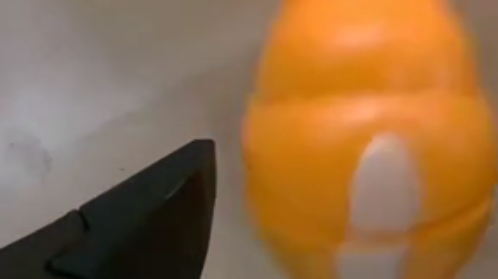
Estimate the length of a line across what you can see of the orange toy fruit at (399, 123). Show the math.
Actual size: about 4.1 cm
Opposite edges: (249, 173), (485, 96)
Apparent size = sqrt((485 - 249)^2 + (173 - 96)^2) = 248 px
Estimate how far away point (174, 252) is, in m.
0.083
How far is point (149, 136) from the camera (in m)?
0.115
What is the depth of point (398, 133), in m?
0.081
